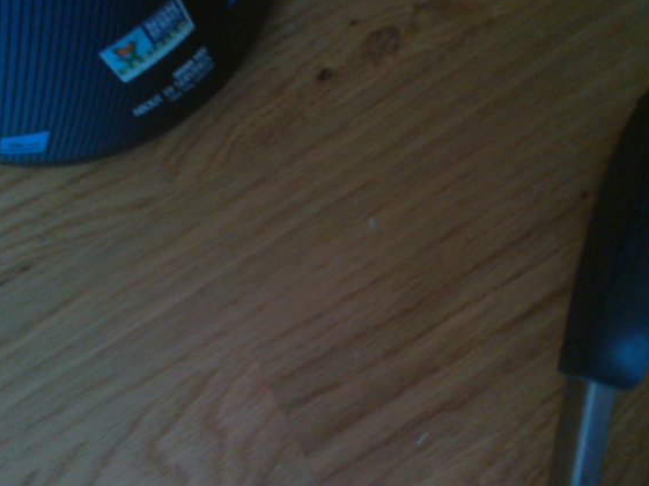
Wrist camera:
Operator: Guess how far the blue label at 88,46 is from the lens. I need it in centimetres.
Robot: ~15.2 centimetres
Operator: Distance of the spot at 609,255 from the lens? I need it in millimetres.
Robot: ~174 millimetres
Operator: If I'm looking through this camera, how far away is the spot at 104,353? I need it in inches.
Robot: ~7.8 inches
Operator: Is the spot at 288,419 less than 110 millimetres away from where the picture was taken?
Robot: no
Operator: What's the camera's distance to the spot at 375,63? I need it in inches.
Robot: ~8.2 inches
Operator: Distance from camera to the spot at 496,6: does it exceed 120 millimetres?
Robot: yes
